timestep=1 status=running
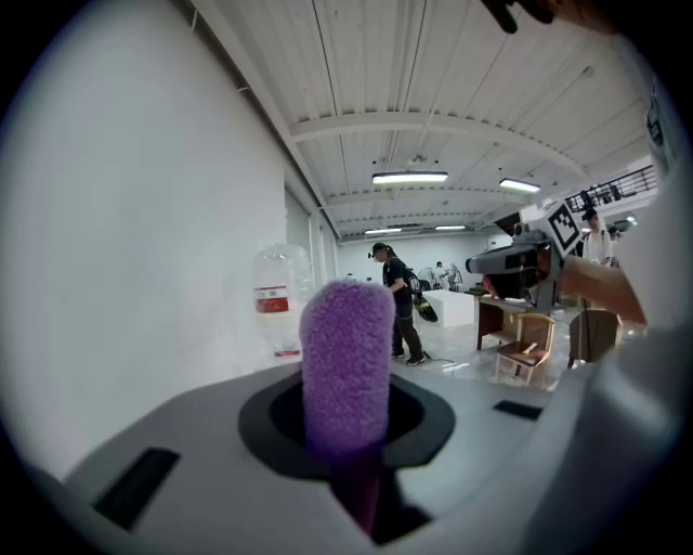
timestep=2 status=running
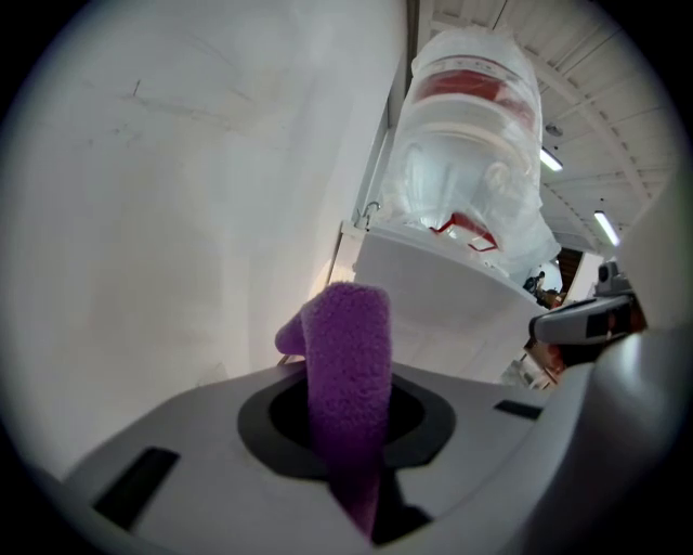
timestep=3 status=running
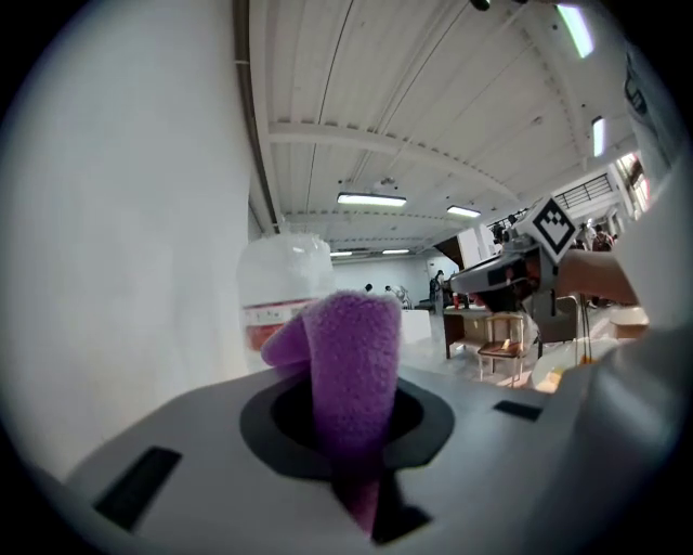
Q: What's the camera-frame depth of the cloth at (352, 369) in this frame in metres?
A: 0.06
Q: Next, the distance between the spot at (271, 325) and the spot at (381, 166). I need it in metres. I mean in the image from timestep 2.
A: 2.70
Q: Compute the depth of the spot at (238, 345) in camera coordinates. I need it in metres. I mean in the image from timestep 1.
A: 0.80
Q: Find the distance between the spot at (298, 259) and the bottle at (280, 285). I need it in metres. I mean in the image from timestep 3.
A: 0.07
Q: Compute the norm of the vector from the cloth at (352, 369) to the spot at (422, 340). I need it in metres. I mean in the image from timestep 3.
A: 3.60
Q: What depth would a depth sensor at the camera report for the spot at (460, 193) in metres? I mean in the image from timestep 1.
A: 2.99
